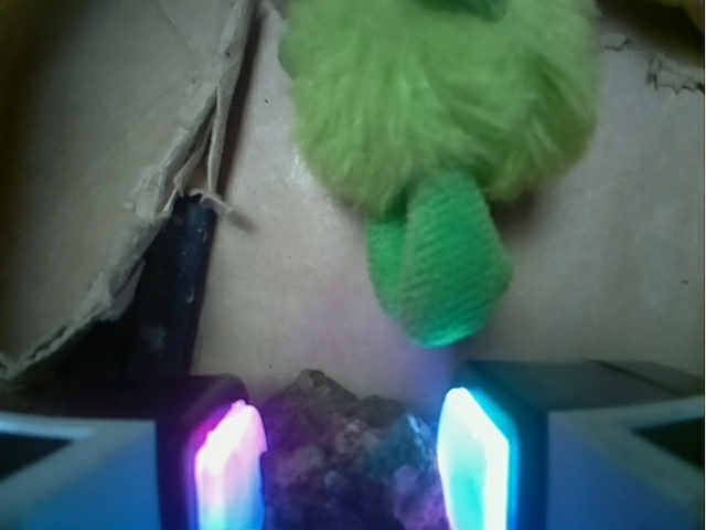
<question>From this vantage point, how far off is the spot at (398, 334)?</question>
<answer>approximately 6.9 centimeters</answer>
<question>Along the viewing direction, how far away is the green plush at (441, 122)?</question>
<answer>approximately 4.5 centimeters</answer>
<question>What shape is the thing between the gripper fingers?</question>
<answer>Irregular and jagged</answer>
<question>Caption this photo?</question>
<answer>A gripper with glowing fingertips reaches around a rough, dark lump near a fuzzy plush toy on cardboard.</answer>
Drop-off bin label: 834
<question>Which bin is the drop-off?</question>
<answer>Bin 834</answer>
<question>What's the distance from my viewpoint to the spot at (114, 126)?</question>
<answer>approximately 8.2 centimeters</answer>
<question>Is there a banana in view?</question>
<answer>No, there isn't</answer>
